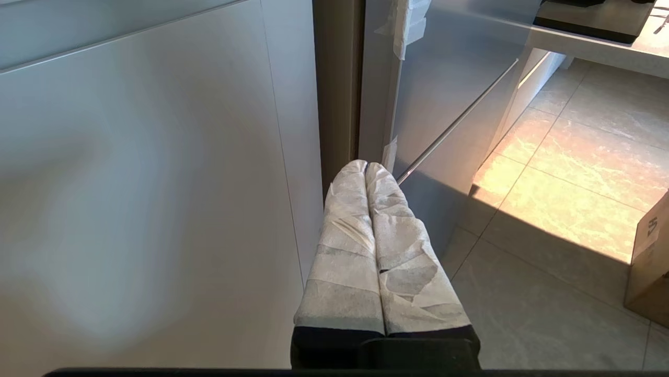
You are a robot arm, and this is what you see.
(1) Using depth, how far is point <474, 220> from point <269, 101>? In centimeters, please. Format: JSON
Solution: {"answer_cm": 119.4}
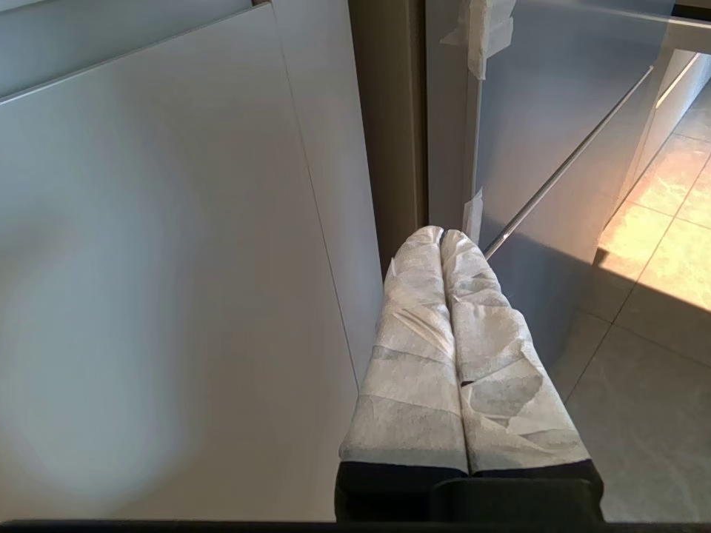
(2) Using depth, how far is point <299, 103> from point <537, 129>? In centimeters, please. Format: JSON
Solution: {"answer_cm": 28.3}
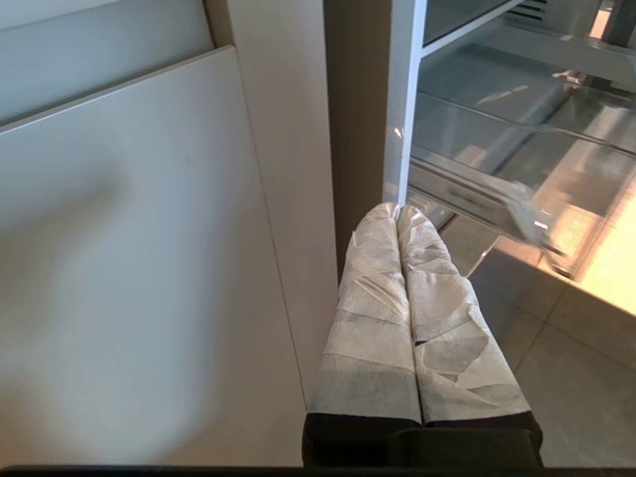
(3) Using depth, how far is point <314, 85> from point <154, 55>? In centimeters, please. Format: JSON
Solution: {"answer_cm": 9.3}
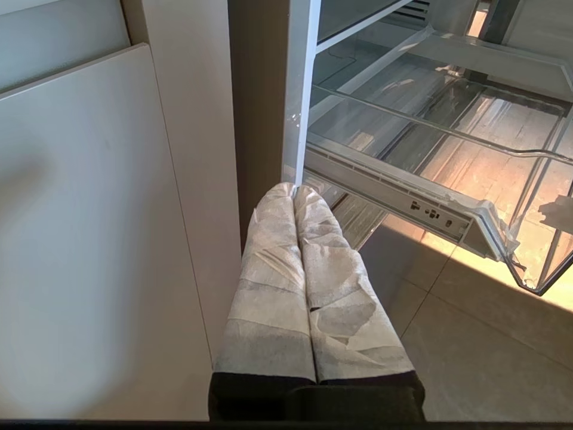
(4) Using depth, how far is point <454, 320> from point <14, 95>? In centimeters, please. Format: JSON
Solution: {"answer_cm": 126.3}
